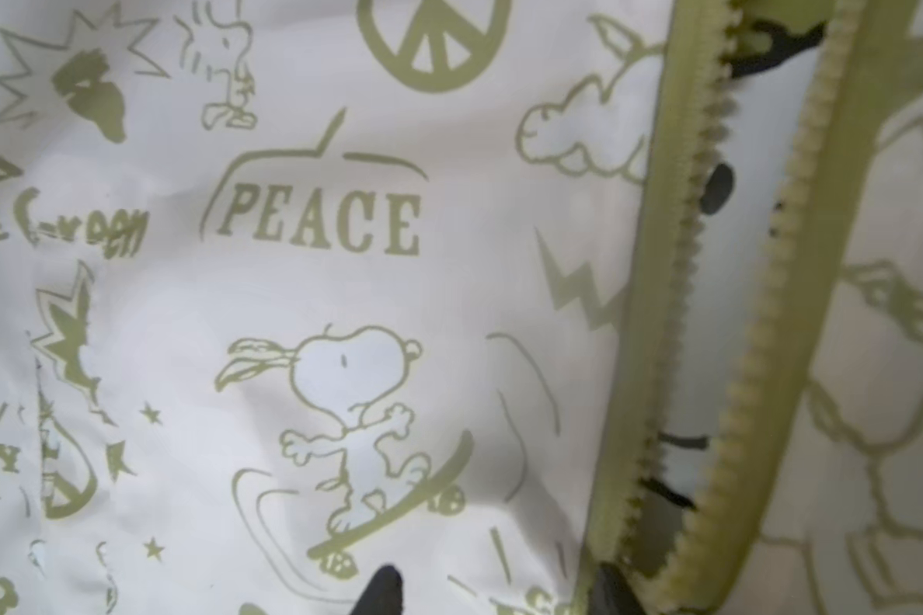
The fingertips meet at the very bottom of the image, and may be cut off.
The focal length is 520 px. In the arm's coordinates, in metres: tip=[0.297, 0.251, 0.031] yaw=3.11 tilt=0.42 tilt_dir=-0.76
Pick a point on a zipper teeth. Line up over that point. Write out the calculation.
Zipper teeth: at (740, 496)
Spot straight below the gripper: (517, 544)
Gap right in the picture ≈ 0.040 m
Gap up in the picture ≈ 0.019 m
Picture right, in the arm's axes = (cos(yaw), sin(yaw)) = (cos(3.11), sin(3.11)) = (-1.000, 0.032)
Picture up, in the arm's axes = (-sin(yaw), cos(yaw)) = (-0.032, -1.000)
Move = gap right × picture right + gap up × picture up = 0.040 × (-1.000, 0.032) + 0.019 × (-0.032, -1.000) = (-0.041, -0.018) m
Target = tip + move = (0.297, 0.251) + (-0.041, -0.018) = (0.256, 0.233) m
Distance to move = √((-0.041)² + (-0.018)²) = 0.045 m
Lined up already (within 0.02 m)? 0.045 ≥ 0.02, so no
